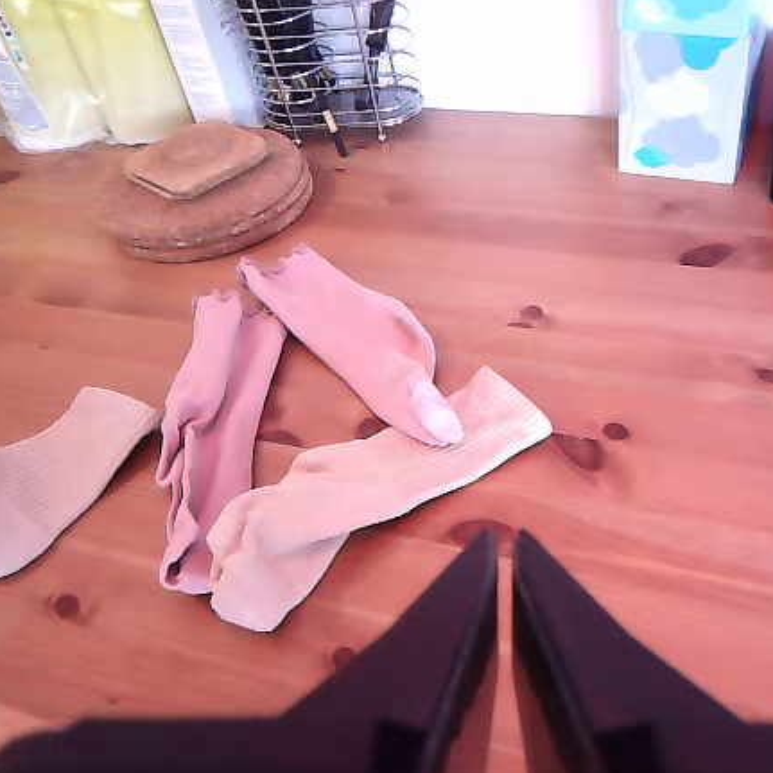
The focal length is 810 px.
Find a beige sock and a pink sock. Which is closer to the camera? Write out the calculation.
Beige sock: pixel (277, 538), depth ≈ 41.3 cm
Pink sock: pixel (210, 470), depth ≈ 47.5 cm
Comparison: 41.3 < 47.5
Answer: beige sock
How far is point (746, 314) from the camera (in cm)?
54.7
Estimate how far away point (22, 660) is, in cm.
40.5
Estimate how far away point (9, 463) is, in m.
0.472
